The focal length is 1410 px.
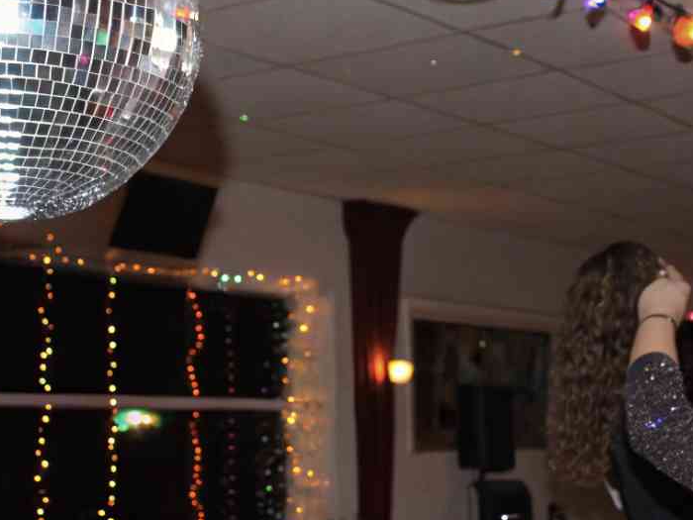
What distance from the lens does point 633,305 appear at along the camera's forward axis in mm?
2935

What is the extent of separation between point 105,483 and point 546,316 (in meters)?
4.03

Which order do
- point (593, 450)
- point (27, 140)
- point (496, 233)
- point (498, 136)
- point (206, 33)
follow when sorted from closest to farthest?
point (27, 140), point (593, 450), point (206, 33), point (498, 136), point (496, 233)

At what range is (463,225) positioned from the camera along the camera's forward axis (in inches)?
353

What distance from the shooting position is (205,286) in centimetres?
729

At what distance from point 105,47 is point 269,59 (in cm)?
347

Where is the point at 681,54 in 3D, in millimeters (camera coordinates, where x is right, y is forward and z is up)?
(1199, 4986, 735)

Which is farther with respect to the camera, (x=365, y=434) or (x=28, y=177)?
(x=365, y=434)

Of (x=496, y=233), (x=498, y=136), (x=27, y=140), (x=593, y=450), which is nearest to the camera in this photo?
(x=27, y=140)

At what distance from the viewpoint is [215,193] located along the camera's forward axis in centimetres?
706

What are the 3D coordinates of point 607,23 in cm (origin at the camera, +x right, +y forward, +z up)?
(86, 462, 78)

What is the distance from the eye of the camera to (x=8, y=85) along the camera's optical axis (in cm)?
160

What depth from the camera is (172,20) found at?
5.57 feet

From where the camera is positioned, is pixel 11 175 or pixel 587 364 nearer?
pixel 11 175

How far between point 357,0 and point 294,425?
148 inches

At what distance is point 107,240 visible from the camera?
6.74 meters

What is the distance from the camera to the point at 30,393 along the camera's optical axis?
6.38 metres

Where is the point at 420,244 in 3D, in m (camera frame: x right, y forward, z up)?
(0.45, 8.60, 0.10)

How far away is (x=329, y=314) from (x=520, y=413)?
2.13m

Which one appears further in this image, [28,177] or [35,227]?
[35,227]

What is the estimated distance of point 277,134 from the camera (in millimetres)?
6296

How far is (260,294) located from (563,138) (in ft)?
6.87

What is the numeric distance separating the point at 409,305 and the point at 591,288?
5.46 metres
